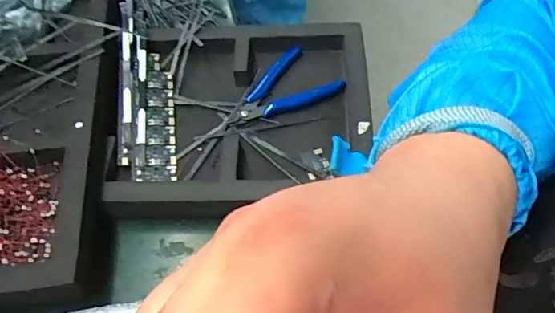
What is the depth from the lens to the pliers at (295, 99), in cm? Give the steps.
Opposite edges: (228, 124), (338, 79)
True size across the line of sight ≈ 11.7 cm
Apparent size = √((338 - 228)² + (124 - 79)²) = 119 px
Focal length ≈ 480 px
Distance = focal length · true size / apparent size = 480 · 11.7 / 119 = 47.2 cm
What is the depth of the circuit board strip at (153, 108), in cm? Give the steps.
Opposite edges: (145, 39), (145, 182)
True size across the line of sight ≈ 13.7 cm
Apparent size = 182 - 39 = 143 px
Distance = focal length · true size / apparent size = 480 · 13.7 / 143 = 46.0 cm
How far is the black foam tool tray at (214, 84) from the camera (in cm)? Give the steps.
Opposite edges: (107, 211), (360, 25)
True size across the line of sight ≈ 30.0 cm
Apparent size = √((360 - 107)² + (211 - 25)²) = 314 px
Distance = focal length · true size / apparent size = 480 · 30.0 / 314 = 45.9 cm
